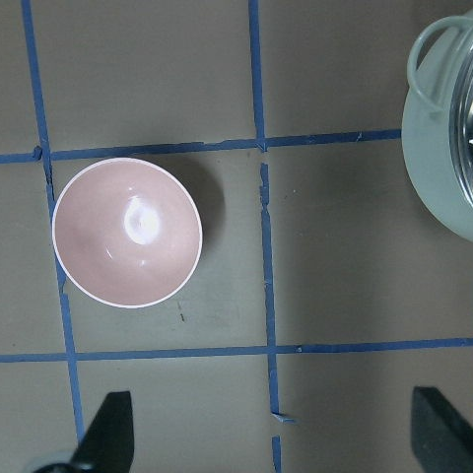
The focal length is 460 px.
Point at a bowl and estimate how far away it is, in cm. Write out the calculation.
Location: (126, 229)
Edges: (127, 158), (127, 307)
Span in pixels = 307 - 158 = 149 px
True span: about 15.1 cm
Depth = focal length * true span / span in pixels = 460 * 15.1 / 149 = 46.6 cm
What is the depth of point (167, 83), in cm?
48.6
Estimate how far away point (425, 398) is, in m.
0.14
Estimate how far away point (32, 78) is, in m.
0.49
